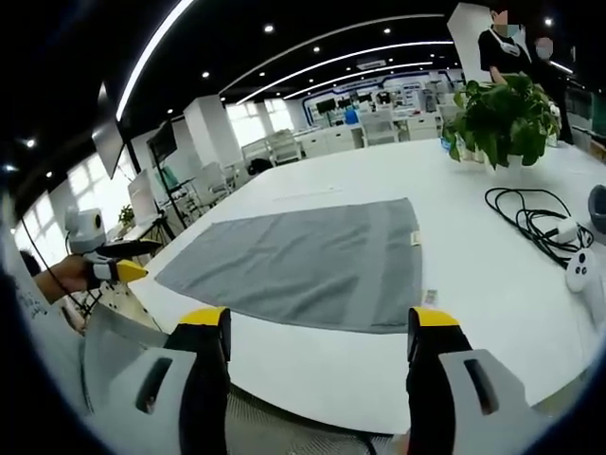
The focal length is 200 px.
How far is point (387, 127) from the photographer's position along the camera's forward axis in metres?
2.426

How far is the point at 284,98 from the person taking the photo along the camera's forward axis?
19.757ft

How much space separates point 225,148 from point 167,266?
4.510 m

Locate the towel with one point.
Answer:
(303, 265)

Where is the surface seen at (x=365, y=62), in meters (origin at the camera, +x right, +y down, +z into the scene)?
(1.662, -5.003, 4.697)

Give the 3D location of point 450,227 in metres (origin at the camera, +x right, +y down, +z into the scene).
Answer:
(0.262, 0.012, 0.315)

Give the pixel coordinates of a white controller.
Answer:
(582, 270)

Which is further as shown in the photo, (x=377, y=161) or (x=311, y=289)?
(x=377, y=161)

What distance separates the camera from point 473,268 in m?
0.221

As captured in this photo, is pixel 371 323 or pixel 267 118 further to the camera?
pixel 267 118

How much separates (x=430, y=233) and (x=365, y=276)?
0.153 metres

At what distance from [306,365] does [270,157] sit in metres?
2.943

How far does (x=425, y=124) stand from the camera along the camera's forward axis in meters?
2.137

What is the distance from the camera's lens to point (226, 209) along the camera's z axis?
2.844 ft

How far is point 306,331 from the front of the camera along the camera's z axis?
24.2cm

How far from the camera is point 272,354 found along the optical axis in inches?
8.58

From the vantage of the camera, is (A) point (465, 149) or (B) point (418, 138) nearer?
(A) point (465, 149)

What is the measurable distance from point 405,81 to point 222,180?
6.269 meters

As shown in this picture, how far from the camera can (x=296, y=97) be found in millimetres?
6034
